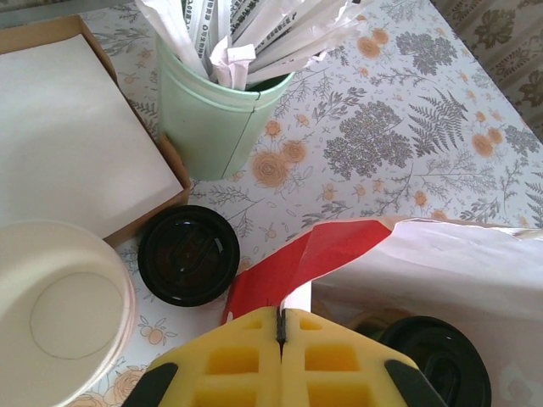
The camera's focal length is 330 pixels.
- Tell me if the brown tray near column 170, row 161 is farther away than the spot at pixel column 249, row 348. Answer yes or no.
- yes
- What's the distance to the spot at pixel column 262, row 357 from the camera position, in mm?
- 67mm
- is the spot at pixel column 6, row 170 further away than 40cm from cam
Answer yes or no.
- no
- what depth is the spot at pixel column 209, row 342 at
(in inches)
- 2.8in
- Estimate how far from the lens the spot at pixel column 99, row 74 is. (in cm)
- 32.1cm
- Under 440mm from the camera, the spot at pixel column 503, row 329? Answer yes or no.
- yes
